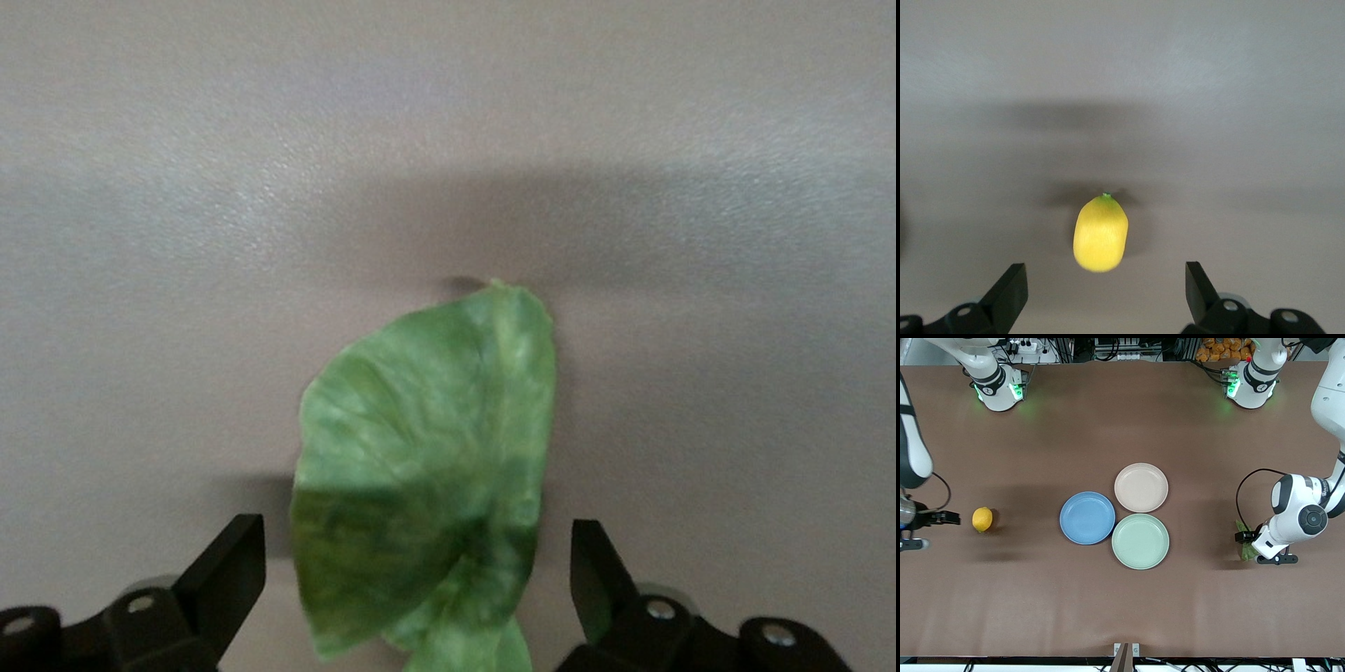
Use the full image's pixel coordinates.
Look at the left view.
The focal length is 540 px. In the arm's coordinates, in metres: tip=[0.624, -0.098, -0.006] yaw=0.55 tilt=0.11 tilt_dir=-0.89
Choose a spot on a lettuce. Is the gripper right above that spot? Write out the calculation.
Lettuce: at (418, 476)
Spot straight below the gripper: (418, 547)
Error right in the image ≈ 0.002 m
Error up in the image ≈ 0.033 m
Image right, in the arm's axes = (cos(yaw), sin(yaw)) = (cos(0.55), sin(0.55)) = (0.853, 0.523)
Image up, in the arm's axes = (-sin(yaw), cos(yaw)) = (-0.523, 0.853)
Move = error right × image right + error up × image up = 0.002 × (0.853, 0.523) + 0.033 × (-0.523, 0.853) = (-0.016, 0.029) m
Goal = tip + move = (0.624, -0.098) + (-0.016, 0.029) = (0.608, -0.069) m
Distance to move = √((-0.016)² + 0.029²) = 0.033 m
Lined up (within 0.02 m)? 0.033 ≥ 0.02, so no
